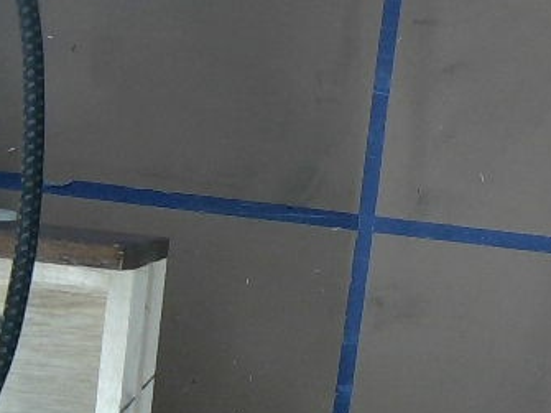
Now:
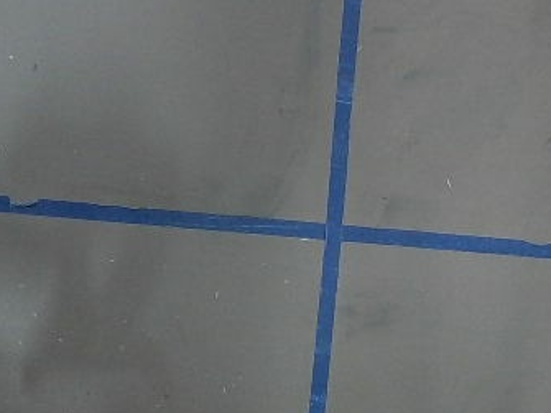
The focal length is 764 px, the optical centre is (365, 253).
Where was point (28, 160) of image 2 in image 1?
[64, 141]
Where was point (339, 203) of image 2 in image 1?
[372, 194]
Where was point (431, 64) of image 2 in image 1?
[469, 59]
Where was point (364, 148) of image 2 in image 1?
[399, 140]
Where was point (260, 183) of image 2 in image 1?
[294, 171]
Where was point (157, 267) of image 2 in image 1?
[188, 252]
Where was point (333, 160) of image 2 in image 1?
[367, 151]
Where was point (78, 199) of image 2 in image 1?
[112, 182]
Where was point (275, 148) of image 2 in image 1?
[311, 137]
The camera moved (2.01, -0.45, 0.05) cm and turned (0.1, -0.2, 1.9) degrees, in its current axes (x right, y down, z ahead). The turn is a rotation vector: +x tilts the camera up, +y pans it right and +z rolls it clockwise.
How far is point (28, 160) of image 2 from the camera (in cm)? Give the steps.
Match in image 1: (64, 141)
Lens distortion: small
Without the rotation = (64, 141) rotated by (-0.1, 0.2, -1.9) degrees = (64, 152)
Disparity in x = 64 - 28 = 36 px
Pixels from centre = 64 - 365 = -301 px
Depth = (focal length * move right - pixels from centre * move ahead) / disparity = (764 * 2.01 - (-301) * 0.05) / 36 = (1535.64 - (-15.05)) / 36 = 1550.69 / 36 = 43.1 cm
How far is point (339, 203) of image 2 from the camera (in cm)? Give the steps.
Match in image 1: (372, 194)
Lens distortion: small
Without the rotation = (372, 194) rotated by (-0.1, 0.2, -1.9) degrees = (373, 195)
Disparity in x = 373 - 339 = 34 px
Pixels from centre = 373 - 365 = 8 px
Depth = (focal length * move right - pixels from centre * move ahead) / disparity = (764 * 2.01 - 8 * 0.05) / 34 = (1535.64 - 0.4) / 34 = 1535.24 / 34 = 45.2 cm
